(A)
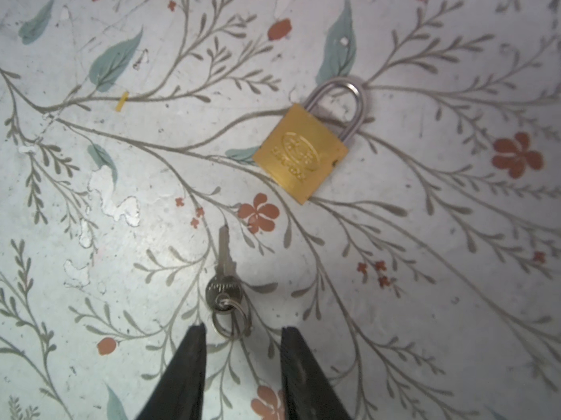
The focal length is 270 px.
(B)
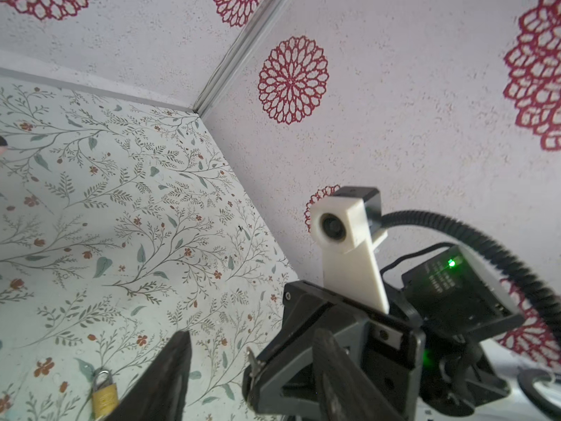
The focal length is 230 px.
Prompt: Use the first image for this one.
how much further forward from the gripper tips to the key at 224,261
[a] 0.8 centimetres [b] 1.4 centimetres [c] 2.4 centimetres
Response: c

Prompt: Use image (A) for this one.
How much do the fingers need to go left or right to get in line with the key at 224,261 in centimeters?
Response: left: 0.7 centimetres

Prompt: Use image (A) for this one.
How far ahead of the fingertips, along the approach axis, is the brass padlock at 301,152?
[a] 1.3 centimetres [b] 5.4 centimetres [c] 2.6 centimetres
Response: c

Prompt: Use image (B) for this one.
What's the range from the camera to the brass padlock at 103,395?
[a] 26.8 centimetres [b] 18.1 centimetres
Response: a

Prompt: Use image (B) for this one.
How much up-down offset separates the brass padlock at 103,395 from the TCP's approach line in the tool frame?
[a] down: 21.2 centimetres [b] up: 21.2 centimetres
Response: a

